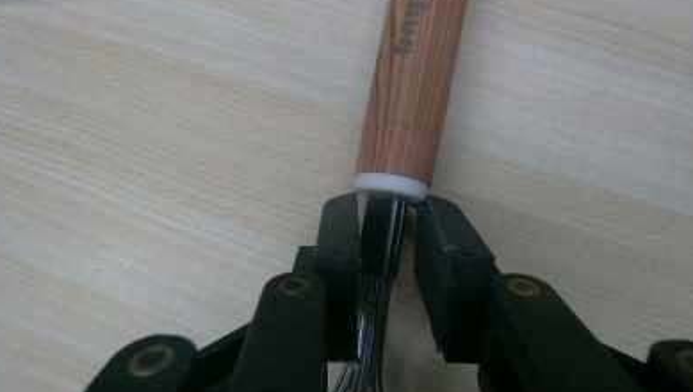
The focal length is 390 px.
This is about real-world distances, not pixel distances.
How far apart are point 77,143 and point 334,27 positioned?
95 millimetres

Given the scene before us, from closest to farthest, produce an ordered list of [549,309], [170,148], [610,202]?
[549,309]
[610,202]
[170,148]

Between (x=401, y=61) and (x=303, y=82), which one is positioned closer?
(x=401, y=61)

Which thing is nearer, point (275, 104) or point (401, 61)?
point (401, 61)

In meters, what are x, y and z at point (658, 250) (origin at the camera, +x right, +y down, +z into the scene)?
(0.085, 0.015, 0.103)

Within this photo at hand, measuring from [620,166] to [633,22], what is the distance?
4.2 cm

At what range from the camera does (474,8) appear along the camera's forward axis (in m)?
0.12

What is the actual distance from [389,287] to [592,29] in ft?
0.32

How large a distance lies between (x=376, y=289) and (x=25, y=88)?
0.472ft

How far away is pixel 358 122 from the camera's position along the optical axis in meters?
0.12

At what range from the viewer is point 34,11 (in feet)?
0.46

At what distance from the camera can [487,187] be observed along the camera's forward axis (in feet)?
0.36

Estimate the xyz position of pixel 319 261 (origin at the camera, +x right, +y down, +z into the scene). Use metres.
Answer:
(-0.005, 0.012, 0.073)

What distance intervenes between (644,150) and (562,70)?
0.104ft

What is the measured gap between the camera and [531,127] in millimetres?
111

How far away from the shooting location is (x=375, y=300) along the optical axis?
3.34 inches

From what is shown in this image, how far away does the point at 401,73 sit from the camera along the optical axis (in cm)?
8.5

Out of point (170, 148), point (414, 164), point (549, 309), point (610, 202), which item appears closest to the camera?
point (549, 309)

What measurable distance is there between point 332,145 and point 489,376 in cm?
7.7

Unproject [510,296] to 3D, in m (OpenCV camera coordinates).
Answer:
(0.029, 0.018, 0.066)

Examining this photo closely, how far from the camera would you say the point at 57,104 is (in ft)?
0.45

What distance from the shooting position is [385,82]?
3.42 inches

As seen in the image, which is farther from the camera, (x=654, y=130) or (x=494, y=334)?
(x=654, y=130)
